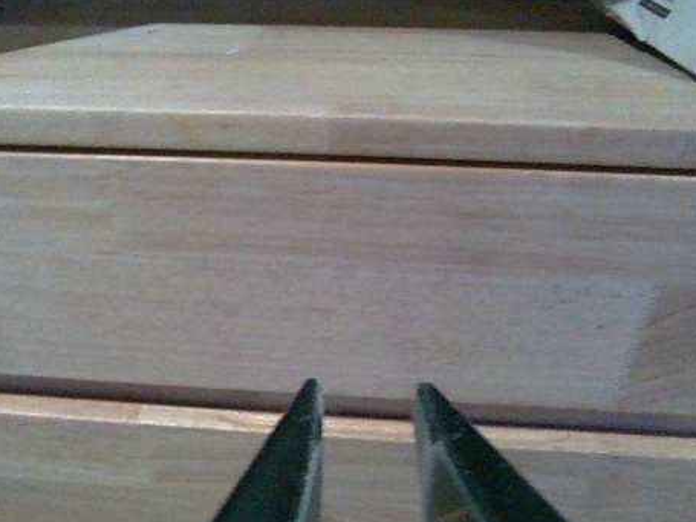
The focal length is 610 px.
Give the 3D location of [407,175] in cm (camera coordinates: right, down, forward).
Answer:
(2.4, -3.5, 25.6)

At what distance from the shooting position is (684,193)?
255 millimetres

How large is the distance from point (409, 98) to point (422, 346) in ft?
0.39

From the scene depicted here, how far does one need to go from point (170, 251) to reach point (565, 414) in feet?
0.73

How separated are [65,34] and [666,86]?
13.38 inches

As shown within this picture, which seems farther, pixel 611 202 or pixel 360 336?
pixel 360 336

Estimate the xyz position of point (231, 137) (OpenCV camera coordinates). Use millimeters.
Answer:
(-48, -51, 249)

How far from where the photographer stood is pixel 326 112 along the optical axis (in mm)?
246

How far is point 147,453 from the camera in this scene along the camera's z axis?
0.35 metres

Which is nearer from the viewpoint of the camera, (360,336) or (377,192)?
(377,192)

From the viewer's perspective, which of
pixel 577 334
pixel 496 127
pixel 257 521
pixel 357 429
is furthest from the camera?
pixel 357 429

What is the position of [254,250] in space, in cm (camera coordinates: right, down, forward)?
(-4.3, -0.5, 27.7)

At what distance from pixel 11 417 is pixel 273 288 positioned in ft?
0.62

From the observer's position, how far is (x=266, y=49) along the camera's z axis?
13.51 inches

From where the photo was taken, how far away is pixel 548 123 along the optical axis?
24.4 cm

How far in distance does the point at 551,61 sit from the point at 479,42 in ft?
0.18

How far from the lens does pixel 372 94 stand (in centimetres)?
27.0

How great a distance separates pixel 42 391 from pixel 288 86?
229 mm

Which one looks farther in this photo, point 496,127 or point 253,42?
point 253,42

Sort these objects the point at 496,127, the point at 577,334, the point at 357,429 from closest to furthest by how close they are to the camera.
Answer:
the point at 496,127
the point at 577,334
the point at 357,429

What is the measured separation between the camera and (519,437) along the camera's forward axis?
342 mm

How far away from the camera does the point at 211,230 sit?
0.27 meters

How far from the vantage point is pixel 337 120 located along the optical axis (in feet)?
0.80
